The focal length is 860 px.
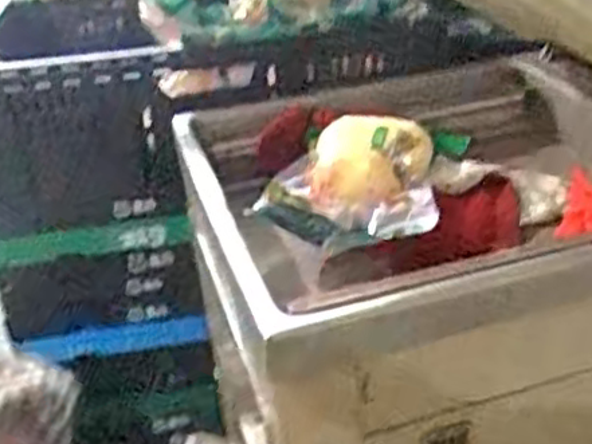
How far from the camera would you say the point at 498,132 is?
114.9cm

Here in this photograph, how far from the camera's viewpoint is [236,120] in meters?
1.086

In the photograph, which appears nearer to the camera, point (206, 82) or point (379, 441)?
point (379, 441)

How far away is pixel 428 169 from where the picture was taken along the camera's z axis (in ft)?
3.203

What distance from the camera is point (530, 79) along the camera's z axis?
1.147 m

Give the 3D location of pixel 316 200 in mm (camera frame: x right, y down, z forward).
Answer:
(21, -22, 899)

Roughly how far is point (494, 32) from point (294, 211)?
0.530 metres

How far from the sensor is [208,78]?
118.0 centimetres

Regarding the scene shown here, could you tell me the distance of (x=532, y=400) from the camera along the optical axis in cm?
72.0

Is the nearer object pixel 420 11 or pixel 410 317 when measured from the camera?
pixel 410 317

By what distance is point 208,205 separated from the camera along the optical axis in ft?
2.787

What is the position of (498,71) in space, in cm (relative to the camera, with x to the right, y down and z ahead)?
(28.7, -21.3, 120.2)

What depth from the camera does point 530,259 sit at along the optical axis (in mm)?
681

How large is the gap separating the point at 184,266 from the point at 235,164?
18.4cm

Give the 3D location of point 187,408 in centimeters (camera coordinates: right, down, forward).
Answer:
(-15.8, 27.2, 128.8)

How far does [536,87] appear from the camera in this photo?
3.708 ft

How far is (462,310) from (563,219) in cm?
26.9

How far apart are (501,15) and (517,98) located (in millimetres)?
133

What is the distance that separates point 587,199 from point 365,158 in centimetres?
23.7

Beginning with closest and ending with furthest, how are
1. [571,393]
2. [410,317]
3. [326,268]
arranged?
[410,317], [571,393], [326,268]

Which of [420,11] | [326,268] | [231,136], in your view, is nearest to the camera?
[326,268]

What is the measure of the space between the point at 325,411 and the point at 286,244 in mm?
261
